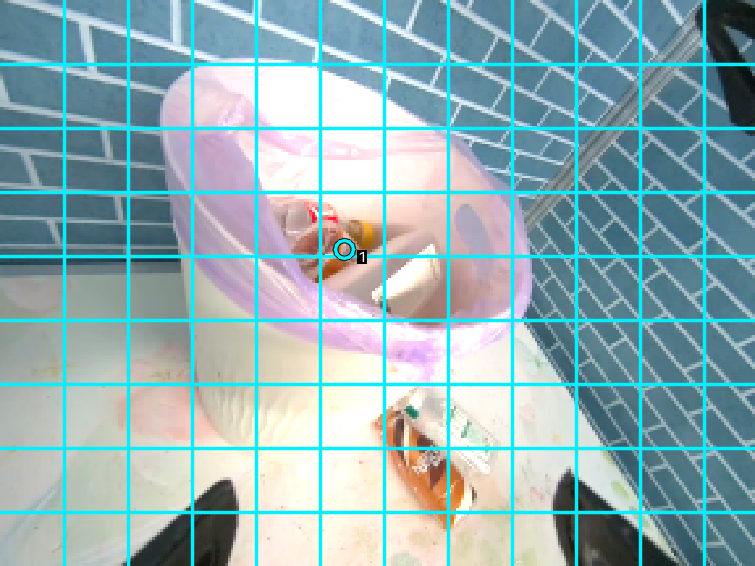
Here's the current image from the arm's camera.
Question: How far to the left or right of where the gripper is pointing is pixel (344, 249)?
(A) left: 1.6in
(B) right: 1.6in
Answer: (A)

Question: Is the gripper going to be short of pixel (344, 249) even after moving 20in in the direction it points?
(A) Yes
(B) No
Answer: (B)

